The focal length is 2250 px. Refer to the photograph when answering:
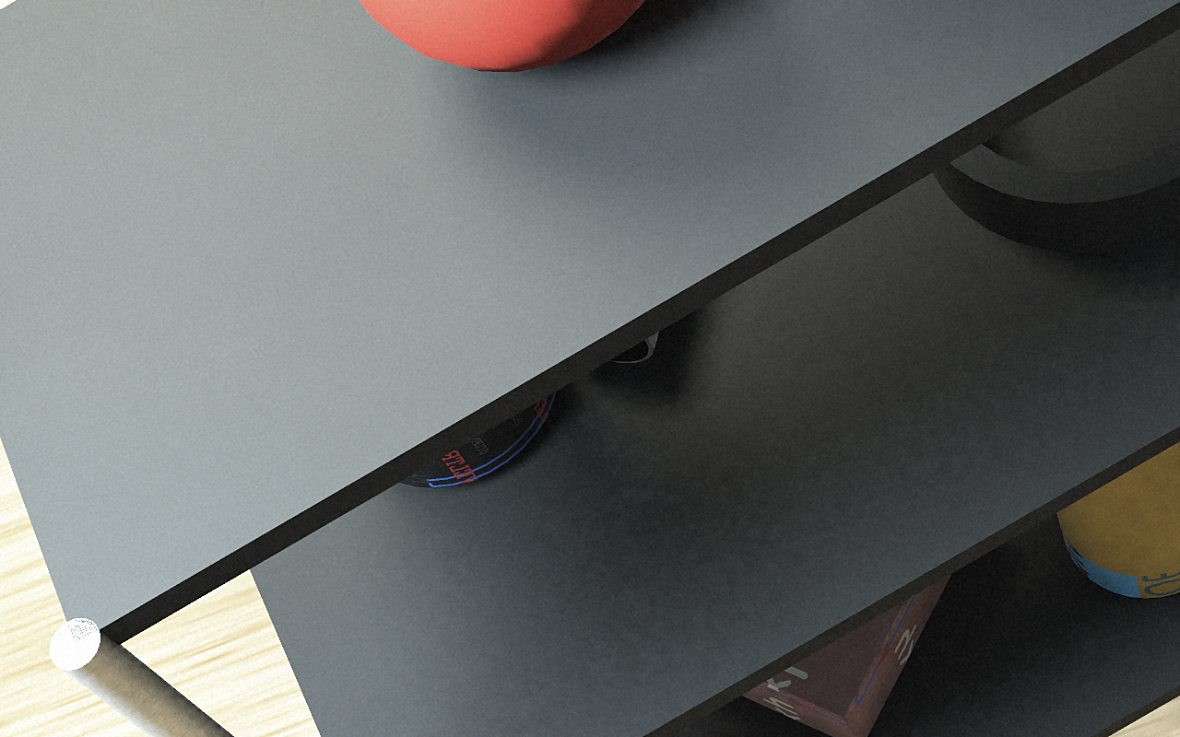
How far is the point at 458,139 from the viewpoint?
45.7 centimetres

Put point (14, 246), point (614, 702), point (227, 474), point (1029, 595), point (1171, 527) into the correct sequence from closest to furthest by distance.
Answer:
point (227, 474) < point (14, 246) < point (614, 702) < point (1171, 527) < point (1029, 595)

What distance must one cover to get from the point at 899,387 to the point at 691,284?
173 mm

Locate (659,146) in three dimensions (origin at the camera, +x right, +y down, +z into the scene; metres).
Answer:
(0.014, -0.044, 0.441)

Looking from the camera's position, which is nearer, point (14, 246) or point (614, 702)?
point (14, 246)

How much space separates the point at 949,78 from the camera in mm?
429

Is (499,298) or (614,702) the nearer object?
(499,298)

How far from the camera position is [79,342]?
460 mm

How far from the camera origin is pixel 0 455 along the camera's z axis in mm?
878

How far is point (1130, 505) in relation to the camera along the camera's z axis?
645mm

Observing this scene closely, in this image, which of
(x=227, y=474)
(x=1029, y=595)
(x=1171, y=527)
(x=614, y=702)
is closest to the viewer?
(x=227, y=474)

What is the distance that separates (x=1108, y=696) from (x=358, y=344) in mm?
345

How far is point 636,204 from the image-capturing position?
43.6cm

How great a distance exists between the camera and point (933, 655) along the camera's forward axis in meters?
0.718

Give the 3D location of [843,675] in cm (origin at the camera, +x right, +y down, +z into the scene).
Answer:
(7.8, 9.5, 69.4)

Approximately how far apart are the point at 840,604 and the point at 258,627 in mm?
307

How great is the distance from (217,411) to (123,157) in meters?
0.072

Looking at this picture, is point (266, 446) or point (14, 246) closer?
point (266, 446)

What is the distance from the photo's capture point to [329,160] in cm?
46.4

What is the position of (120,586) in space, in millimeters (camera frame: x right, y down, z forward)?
(-89, 41, 428)

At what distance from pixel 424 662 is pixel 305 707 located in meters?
0.211

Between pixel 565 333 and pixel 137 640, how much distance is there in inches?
17.16

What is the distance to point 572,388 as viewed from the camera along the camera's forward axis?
61.3cm
